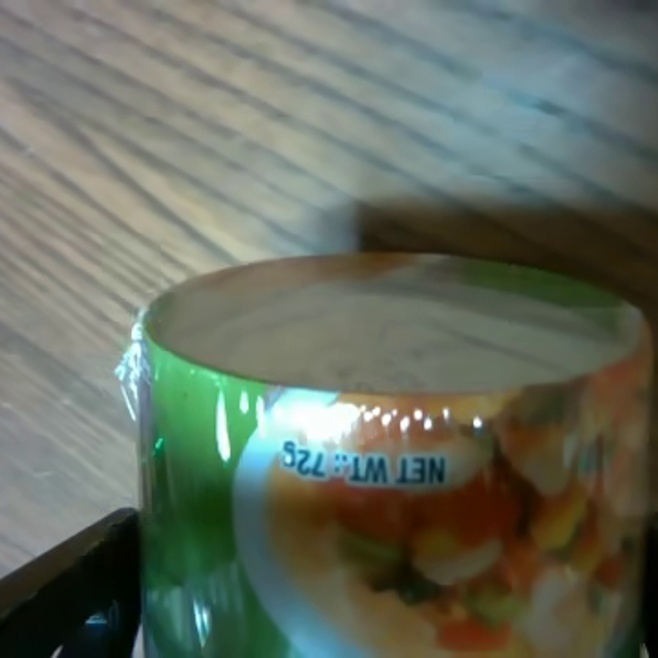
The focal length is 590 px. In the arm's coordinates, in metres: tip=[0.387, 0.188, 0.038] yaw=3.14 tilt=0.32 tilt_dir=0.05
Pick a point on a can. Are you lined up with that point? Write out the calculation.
Can: pixel (388, 399)
Going straight down, the gripper lands at: (450, 404)
Offset right in the picture ≈ 0.006 m (measured parallel to the ground, though from here the point appears left of the landing spot)
Offset up in the picture ≈ 0.039 m
Picture right, in the arm's axes = (cos(yaw), sin(yaw)) = (cos(3.14), sin(3.14)) = (-1.000, 0.002)
Picture up, in the arm's axes = (-sin(yaw), cos(yaw)) = (-0.002, -1.000)
Move = offset right × picture right + offset up × picture up = 0.006 × (-1.000, 0.002) + 0.039 × (-0.002, -1.000) = (-0.006, -0.039) m
Target = tip + move = (0.387, 0.188) + (-0.006, -0.039) = (0.381, 0.149) m
Length of the move = √((-0.006)² + (-0.039)²) = 0.039 m
Lined up (within 0.02 m)? 0.039 ≥ 0.02, so no
